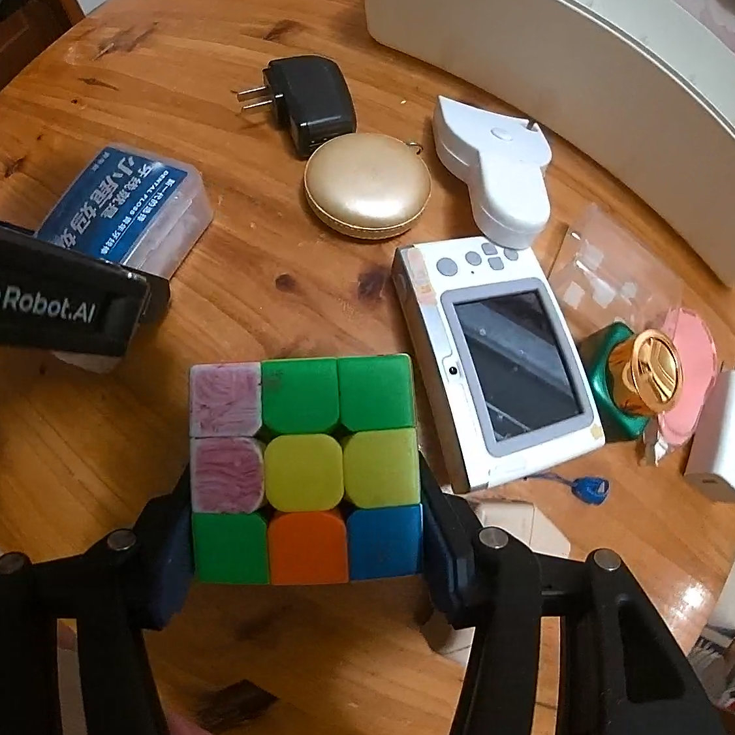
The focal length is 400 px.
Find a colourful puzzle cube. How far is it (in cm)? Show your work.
Location: (303, 463)
Edges: (264, 475), (343, 472)
Size in pixels = sqrt((343 - 264)^2 + (475 - 472)^2) = 79 px
Physical size ≈ 1.7 cm
Depth = focal length * physical size / size in pixels = 400 * 1.7 / 79 = 8.6 cm
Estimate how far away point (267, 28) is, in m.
0.199
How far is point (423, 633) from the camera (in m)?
0.119
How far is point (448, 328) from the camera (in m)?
0.123
